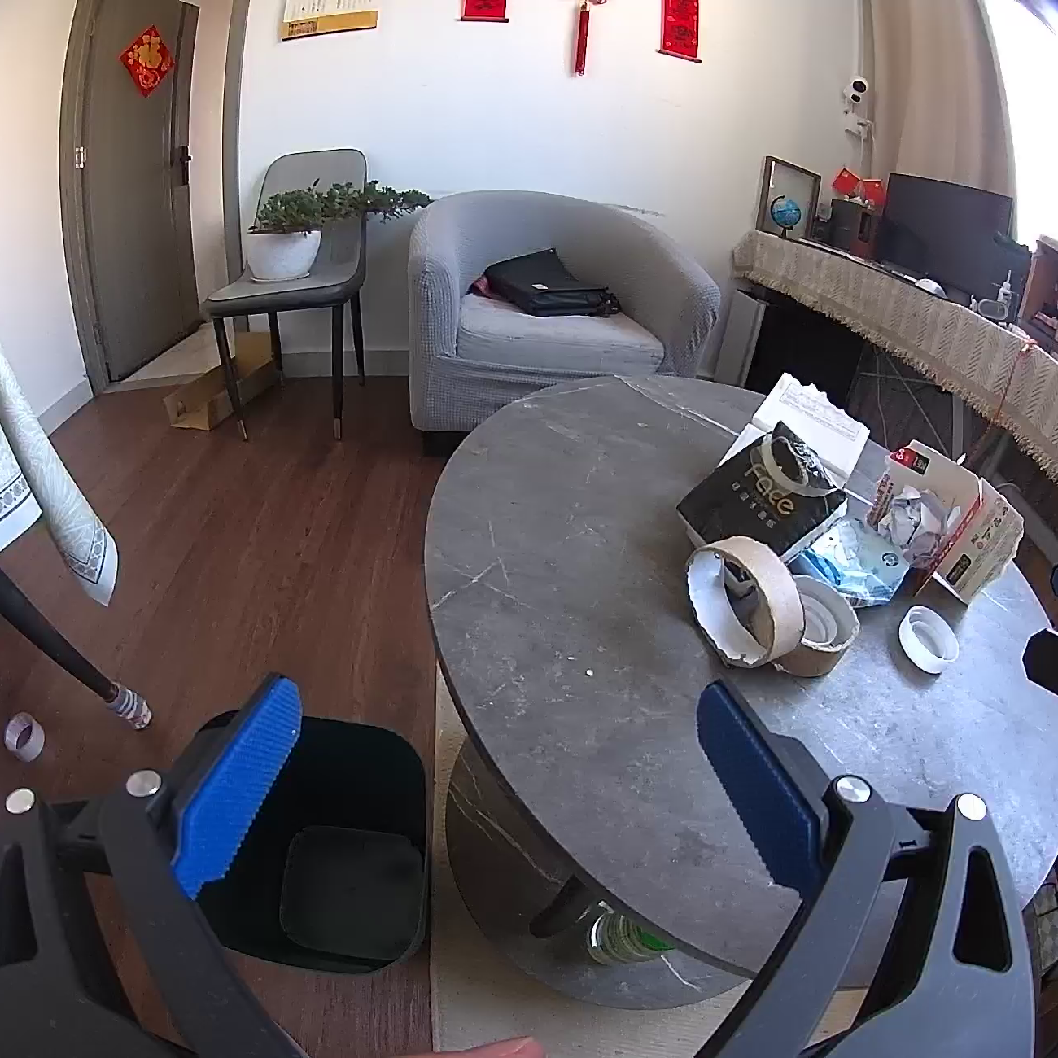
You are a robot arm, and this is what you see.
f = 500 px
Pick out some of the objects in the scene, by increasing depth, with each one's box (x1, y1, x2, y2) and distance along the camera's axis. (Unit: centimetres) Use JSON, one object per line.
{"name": "cardboard tape roll", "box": [687, 536, 805, 668], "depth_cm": 16.1}
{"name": "cardboard tape roll", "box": [775, 575, 860, 677], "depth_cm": 19.2}
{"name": "black tissue box", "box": [677, 423, 846, 562], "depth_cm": 20.7}
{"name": "blue plastic packet", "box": [790, 517, 909, 609], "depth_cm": 22.1}
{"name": "open cardboard box", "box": [678, 373, 869, 563], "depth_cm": 26.2}
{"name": "black trash bin", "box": [198, 716, 428, 974], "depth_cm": 51.3}
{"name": "gray armchair", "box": [409, 191, 720, 432], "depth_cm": 104.2}
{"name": "potted plant", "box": [246, 181, 431, 282], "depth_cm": 106.5}
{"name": "gray chair", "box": [203, 149, 367, 440], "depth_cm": 113.3}
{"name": "black bag", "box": [484, 249, 620, 317], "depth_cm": 117.6}
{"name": "open cardboard box", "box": [164, 332, 278, 431], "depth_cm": 147.1}

